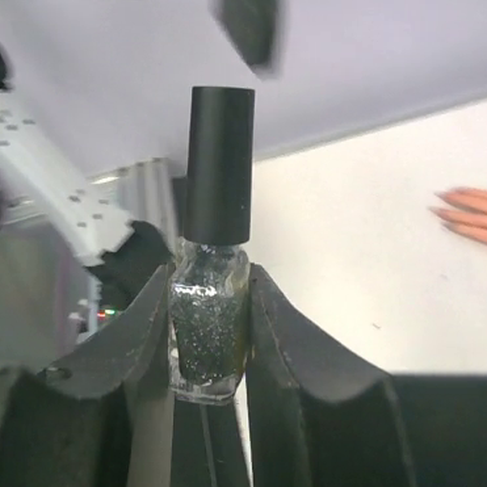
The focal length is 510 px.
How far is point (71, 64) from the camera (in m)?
0.736
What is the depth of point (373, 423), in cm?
3.3
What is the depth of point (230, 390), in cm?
11.0
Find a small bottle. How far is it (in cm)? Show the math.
Position in the image: (208, 288)
Edge pixels: (206, 403), (213, 87)
Size in the image = √((213 − 206)² + (403 − 87)²) = 316 px
Real size ≈ 6.8 cm
Depth = focal length × real size ÷ size in the image = 510 × 6.8 ÷ 316 = 11.0 cm
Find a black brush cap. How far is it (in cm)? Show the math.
Position in the image: (219, 169)
Edge pixels: (216, 245), (221, 87)
Size in the image = √((221 − 216)² + (245 − 87)²) = 158 px
Real size ≈ 3.5 cm
Depth = focal length × real size ÷ size in the image = 510 × 3.5 ÷ 158 = 11.3 cm
